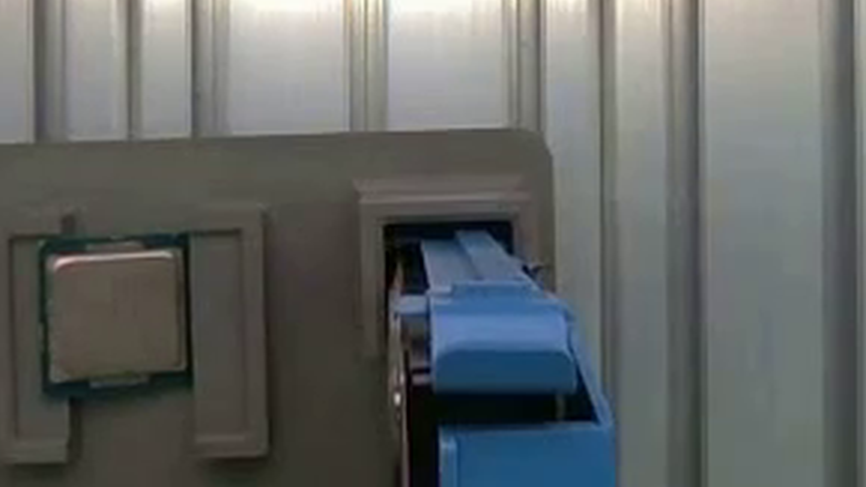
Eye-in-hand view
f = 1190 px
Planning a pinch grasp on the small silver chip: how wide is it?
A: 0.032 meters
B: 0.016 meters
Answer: A
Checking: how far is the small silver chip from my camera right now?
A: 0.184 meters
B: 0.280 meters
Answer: B
